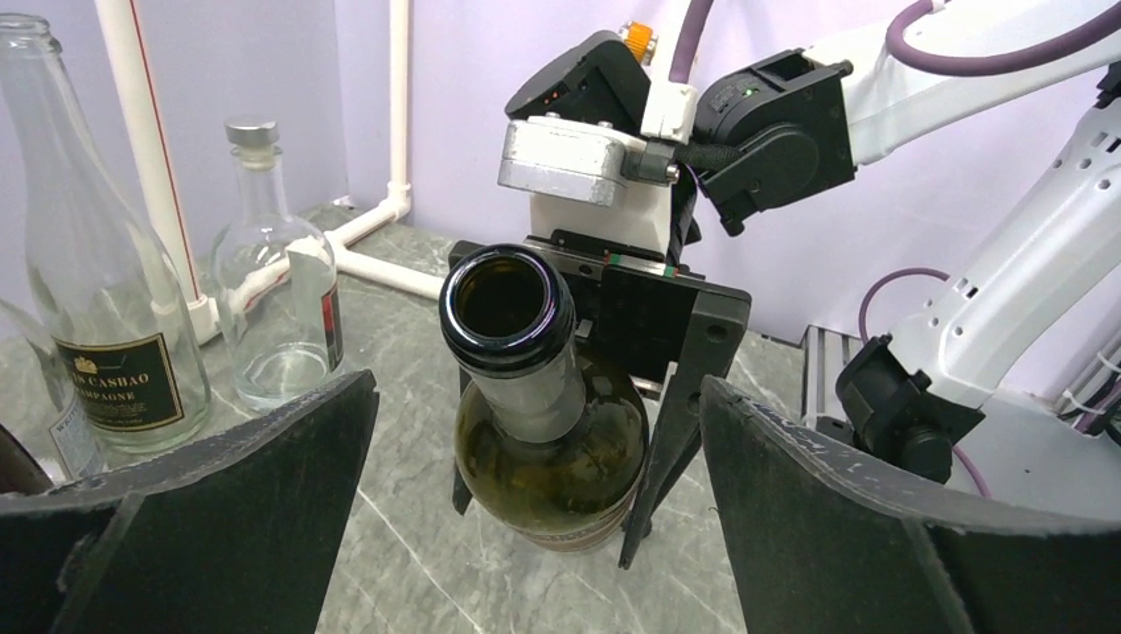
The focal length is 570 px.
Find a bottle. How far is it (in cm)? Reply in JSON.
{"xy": [550, 419], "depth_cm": 16.0}
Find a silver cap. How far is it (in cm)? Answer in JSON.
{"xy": [250, 131], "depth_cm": 38.3}
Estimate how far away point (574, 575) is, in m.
0.404
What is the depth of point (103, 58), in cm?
52.3
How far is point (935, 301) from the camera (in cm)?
39.5
